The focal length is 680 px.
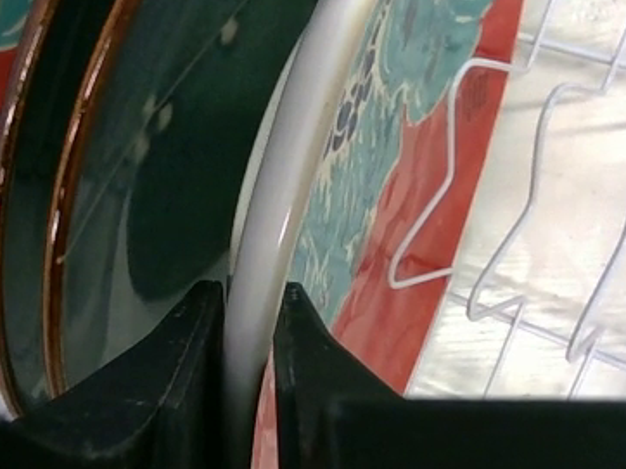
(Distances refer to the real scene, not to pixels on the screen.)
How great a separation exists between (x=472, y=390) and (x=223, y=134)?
0.693 feet

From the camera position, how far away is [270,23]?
0.542 feet

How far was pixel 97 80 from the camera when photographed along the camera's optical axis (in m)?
0.112

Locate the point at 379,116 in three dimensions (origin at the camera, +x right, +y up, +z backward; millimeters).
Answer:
(18, 32, -187)

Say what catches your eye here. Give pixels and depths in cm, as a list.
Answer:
- teal-orange plate [407,144]: 21.4 cm

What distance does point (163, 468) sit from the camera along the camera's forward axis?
7.3 cm

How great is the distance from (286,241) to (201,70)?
5.7 cm

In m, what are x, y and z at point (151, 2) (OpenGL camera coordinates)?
(-0.029, 0.041, -0.118)

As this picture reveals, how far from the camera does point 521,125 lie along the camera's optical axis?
291 mm

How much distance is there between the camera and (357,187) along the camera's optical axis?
0.609 feet

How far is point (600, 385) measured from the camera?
301 millimetres

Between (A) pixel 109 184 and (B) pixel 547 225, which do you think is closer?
(A) pixel 109 184

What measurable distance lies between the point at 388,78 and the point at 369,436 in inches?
6.36

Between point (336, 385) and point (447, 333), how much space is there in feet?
0.786

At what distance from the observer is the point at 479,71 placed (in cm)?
24.7

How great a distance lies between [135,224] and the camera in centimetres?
13.8

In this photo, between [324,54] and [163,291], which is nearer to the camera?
[324,54]

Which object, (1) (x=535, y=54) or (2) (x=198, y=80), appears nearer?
(2) (x=198, y=80)
